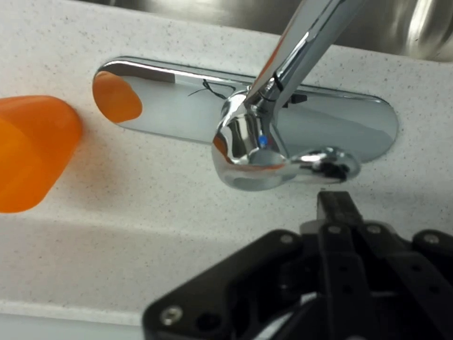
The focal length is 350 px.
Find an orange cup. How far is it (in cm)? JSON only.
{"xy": [17, 151], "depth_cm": 28.8}
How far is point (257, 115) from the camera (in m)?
0.230
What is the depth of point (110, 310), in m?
0.265
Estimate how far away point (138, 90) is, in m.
0.281
